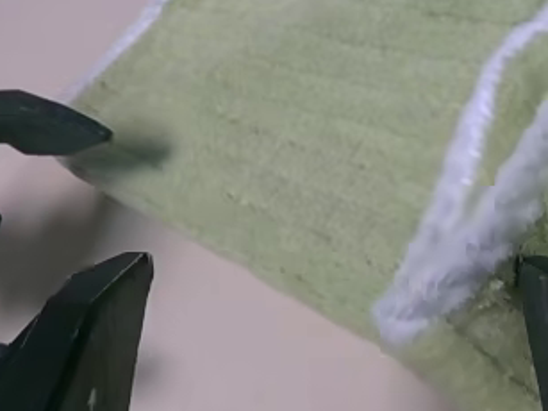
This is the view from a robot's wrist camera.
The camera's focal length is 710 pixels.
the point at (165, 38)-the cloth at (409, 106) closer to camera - The cloth at (409, 106)
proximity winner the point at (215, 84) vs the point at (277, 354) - The point at (277, 354)
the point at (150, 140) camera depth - 0.292 metres
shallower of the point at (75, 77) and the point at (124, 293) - The point at (124, 293)
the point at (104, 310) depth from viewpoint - 0.102 metres
